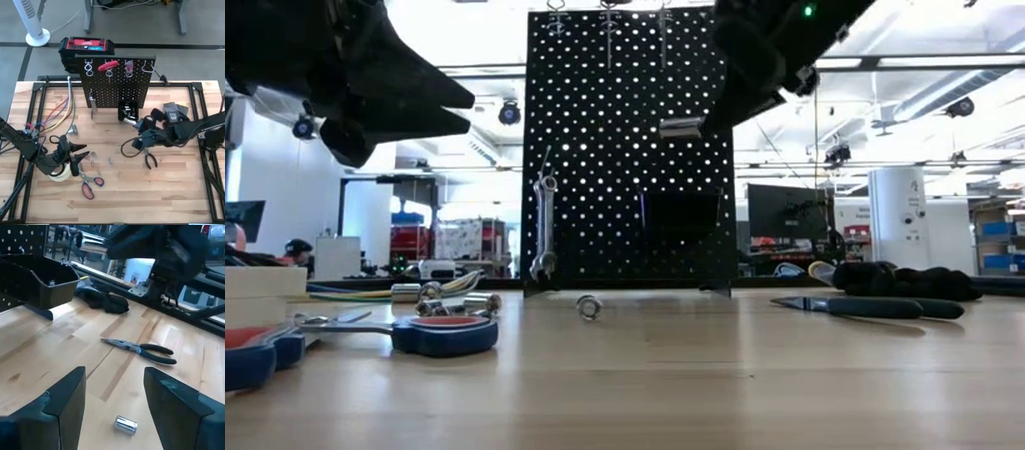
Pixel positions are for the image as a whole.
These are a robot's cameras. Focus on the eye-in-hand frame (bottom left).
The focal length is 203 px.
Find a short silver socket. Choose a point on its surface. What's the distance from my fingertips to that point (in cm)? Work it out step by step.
Where the fingertips would meet: at (116, 374), depth ≈ 11.0 cm
Short silver socket: at (126, 425), depth ≈ 25.7 cm
Ahead = object depth − fingertip depth = 25.7 − 11.0 = 14.7 cm
Right of the fingertips ≈ 2.7 cm
Down from the fingertips ≈ 9.0 cm
Total distance = √(ahead² + right² + down²) = √(14.7² + 2.7² + 9.0²) = 17.4 cm
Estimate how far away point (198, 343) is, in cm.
51.7
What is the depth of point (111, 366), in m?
0.359
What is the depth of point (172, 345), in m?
0.476
